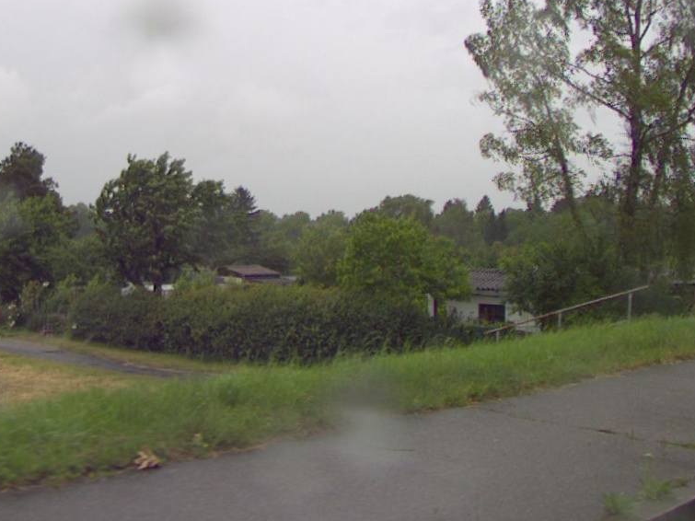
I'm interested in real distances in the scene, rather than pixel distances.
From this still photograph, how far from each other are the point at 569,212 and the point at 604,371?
2156cm

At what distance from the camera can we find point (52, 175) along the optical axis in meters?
67.0

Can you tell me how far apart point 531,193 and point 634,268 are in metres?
5.24

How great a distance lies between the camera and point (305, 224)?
33.1 meters

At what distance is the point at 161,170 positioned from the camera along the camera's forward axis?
31875 mm

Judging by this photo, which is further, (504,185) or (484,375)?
(504,185)

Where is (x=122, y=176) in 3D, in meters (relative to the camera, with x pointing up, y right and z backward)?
(2.96, -8.13, -32.53)

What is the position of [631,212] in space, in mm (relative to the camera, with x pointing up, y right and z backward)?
(1483, 8578, -31730)

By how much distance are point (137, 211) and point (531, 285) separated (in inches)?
544

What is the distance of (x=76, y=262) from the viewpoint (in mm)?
41096

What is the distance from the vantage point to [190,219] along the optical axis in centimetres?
3059

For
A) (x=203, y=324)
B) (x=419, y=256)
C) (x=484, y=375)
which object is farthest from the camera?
(x=203, y=324)

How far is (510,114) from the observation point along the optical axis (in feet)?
113

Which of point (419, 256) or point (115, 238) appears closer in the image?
point (419, 256)

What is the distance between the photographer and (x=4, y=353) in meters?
25.9

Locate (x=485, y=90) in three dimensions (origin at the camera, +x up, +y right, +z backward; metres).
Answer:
(5.54, 4.45, -33.00)

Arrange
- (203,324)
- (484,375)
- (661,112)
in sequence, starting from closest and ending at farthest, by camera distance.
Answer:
(484,375), (203,324), (661,112)

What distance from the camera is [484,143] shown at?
3446cm

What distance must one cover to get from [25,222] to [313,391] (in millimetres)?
40873

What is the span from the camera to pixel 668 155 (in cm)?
3176

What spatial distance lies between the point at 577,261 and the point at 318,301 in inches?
359

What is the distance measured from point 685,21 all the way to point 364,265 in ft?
48.3

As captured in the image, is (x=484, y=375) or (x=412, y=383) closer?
(x=412, y=383)
